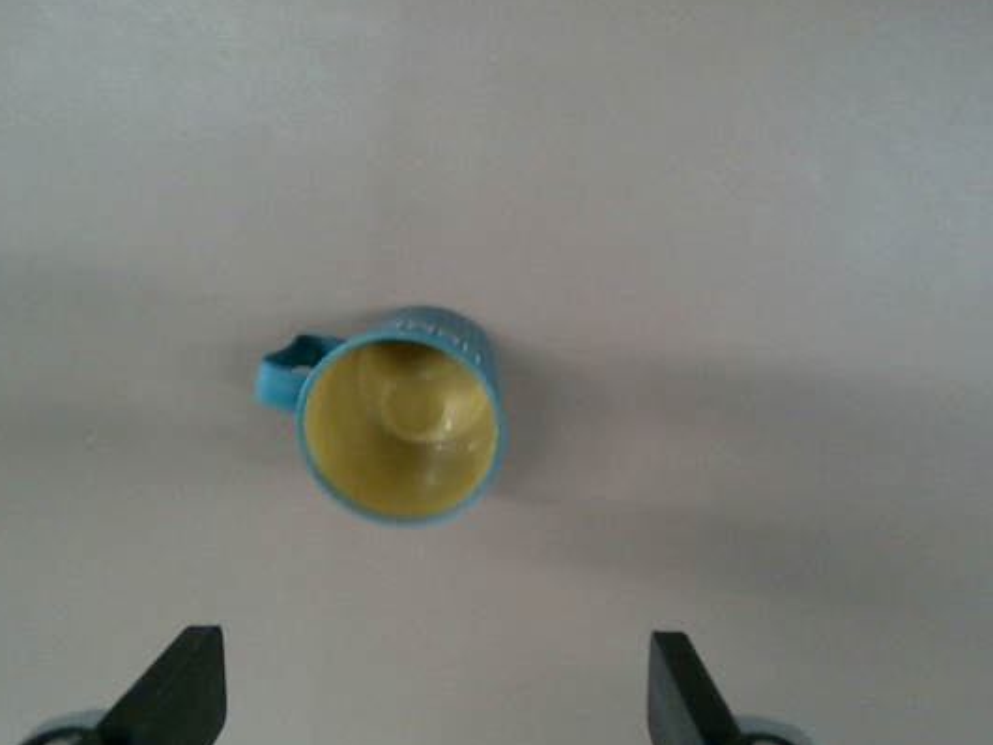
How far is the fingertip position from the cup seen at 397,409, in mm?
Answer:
234 millimeters.
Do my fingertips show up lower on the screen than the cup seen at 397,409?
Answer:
Yes.
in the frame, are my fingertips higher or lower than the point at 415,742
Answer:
Higher.
